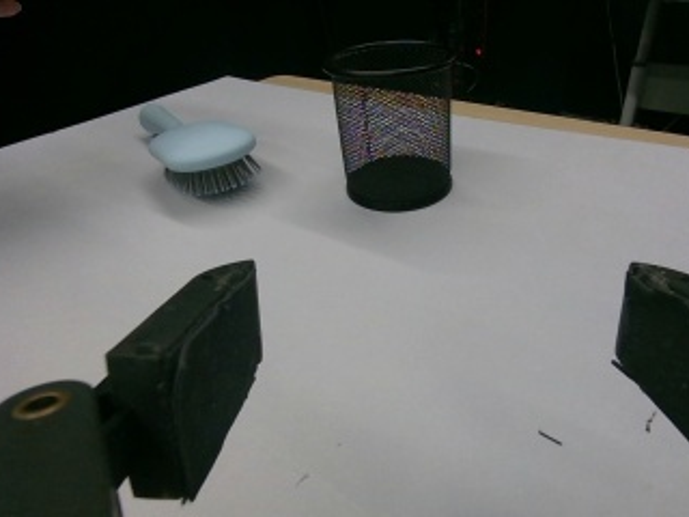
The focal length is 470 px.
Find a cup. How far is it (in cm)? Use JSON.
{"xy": [390, 76], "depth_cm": 28.0}
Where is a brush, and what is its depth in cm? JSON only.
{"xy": [203, 149], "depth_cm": 34.5}
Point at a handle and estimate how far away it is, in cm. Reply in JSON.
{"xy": [151, 121], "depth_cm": 46.8}
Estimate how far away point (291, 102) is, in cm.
55.9
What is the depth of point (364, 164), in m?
0.324
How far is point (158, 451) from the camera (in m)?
0.066
